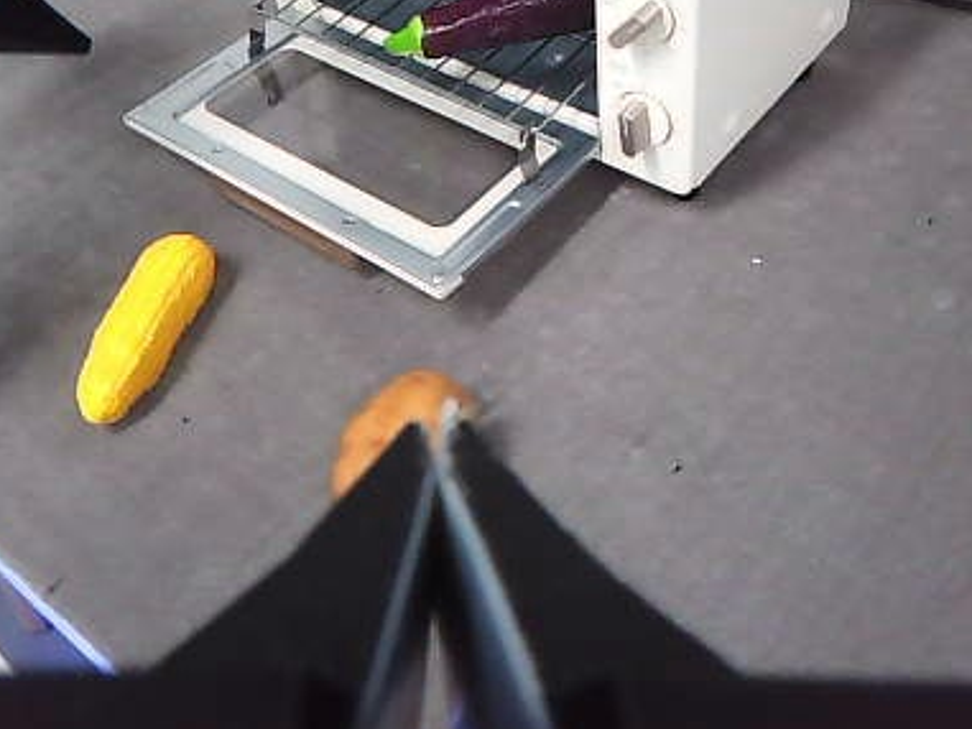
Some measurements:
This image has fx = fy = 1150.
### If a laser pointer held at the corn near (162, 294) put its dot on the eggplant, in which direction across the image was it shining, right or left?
Right.

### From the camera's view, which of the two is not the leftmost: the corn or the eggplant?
The eggplant.

